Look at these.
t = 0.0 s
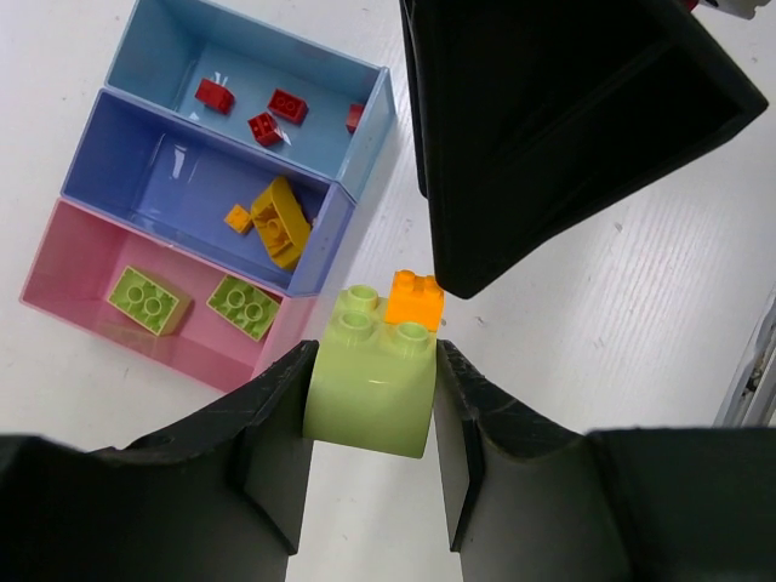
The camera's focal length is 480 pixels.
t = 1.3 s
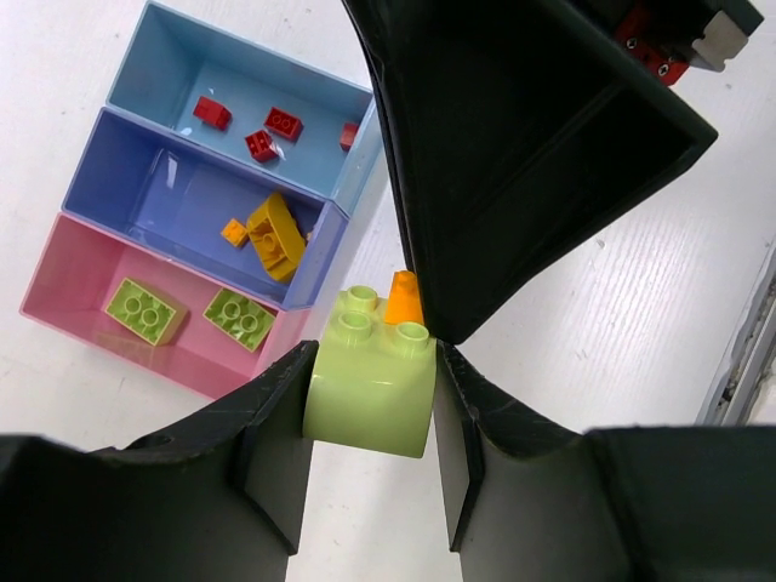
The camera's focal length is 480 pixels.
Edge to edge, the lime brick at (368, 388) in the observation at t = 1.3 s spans 3.0 centimetres.
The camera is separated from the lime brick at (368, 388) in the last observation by 11.7 centimetres.
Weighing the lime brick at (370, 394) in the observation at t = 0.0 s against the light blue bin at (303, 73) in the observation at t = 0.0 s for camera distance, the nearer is the lime brick.
